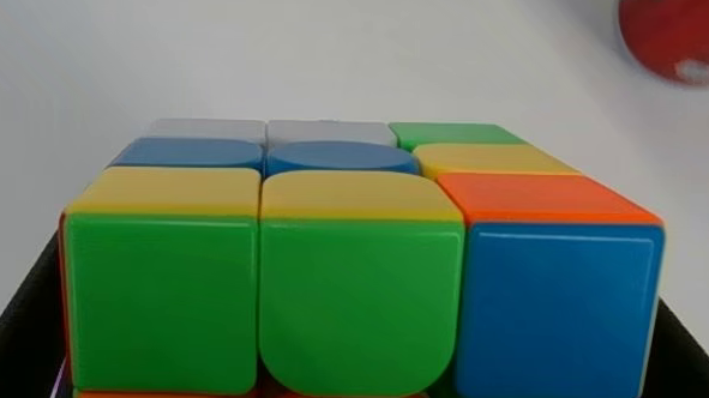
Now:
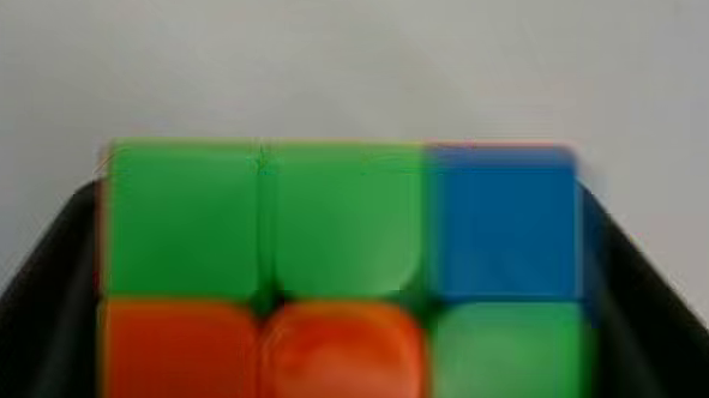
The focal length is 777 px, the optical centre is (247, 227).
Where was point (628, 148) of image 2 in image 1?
out of view
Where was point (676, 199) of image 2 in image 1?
out of view
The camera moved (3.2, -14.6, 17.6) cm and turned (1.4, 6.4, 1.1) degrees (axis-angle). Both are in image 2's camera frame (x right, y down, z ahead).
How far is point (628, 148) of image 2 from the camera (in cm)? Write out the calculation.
Match in image 1: out of view, so can't triangulate
Estimated depth ≈ 18.0 cm
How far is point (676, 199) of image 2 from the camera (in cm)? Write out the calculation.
Match in image 1: out of view, so can't triangulate
Estimated depth ≈ 18.0 cm
